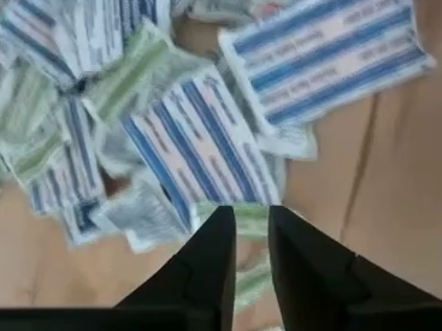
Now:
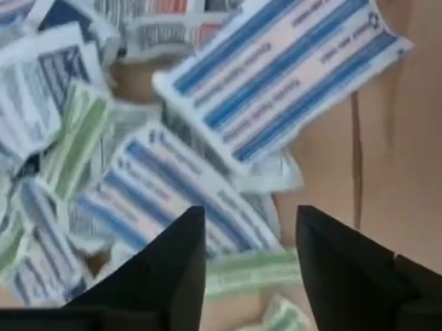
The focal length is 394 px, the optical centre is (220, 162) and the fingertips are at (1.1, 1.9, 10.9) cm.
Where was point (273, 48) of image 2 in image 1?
[324, 37]
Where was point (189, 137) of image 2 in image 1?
[233, 91]
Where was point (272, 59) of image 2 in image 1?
[320, 45]
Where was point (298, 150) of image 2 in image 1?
[319, 128]
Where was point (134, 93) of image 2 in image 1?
[189, 45]
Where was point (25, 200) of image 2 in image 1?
[68, 115]
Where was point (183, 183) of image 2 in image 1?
[218, 128]
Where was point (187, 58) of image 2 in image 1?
[248, 26]
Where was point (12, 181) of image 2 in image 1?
[59, 95]
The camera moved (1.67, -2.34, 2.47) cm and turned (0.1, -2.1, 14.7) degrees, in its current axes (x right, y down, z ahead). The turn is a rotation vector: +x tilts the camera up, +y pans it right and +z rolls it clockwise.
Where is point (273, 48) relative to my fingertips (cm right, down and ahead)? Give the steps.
Same point in image 1: (324, 37)
Lens distortion: small
Corrected for the turn = (324, 37) rotated by (-0.1, 2.1, -14.7) degrees = (304, 12)
Disparity in y = 12 - 48 = -36 px
Pixels from centre = 12 - 162 = -150 px
Depth = (focal length * move down - pixels from centre * move ahead) / disparity = (394 * (-2.34) - (-150) * 2.47) / (-36) = (-921.96 - (-370.5)) / (-36) = -551.46 / (-36) = 15.3 cm
Right of the camera = (x - centre x) * depth / focal length = (273 - 220) * 15.3 / 394 = 2.1 cm
Down from the camera = (y - centre y) * depth / focal length = (48 - 162) * 15.3 / 394 = -4.4 cm
Offset = (right, down, depth) - fingertips = (2.1, -4.4, 15.3) - (1.1, 1.9, 10.9) = (1.0, -6.3, 4.4) cm
If I closed now, would that point be between the fingertips? no
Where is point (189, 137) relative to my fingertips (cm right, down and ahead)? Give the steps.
Same point in image 1: (233, 91)
Lens distortion: small
Corrected for the turn = (233, 91) rotated by (-0.1, 2.1, -14.7) degrees = (229, 89)
Disparity in y = 89 - 137 = -48 px
Pixels from centre = 89 - 162 = -73 px
Depth = (focal length * move down - pixels from centre * move ahead) / disparity = (394 * (-2.34) - (-73) * 2.47) / (-48) = (-921.96 - (-180.31)) / (-48) = -741.65 / (-48) = 15.5 cm
Right of the camera = (x - centre x) * depth / focal length = (189 - 220) * 15.5 / 394 = -1.2 cm
Down from the camera = (y - centre y) * depth / focal length = (137 - 162) * 15.5 / 394 = -1.0 cm
Offset = (right, down, depth) - fingertips = (-1.2, -1.0, 15.5) - (1.1, 1.9, 10.9) = (-2.3, -2.9, 4.6) cm
If I closed now, would that point be between the fingertips? no
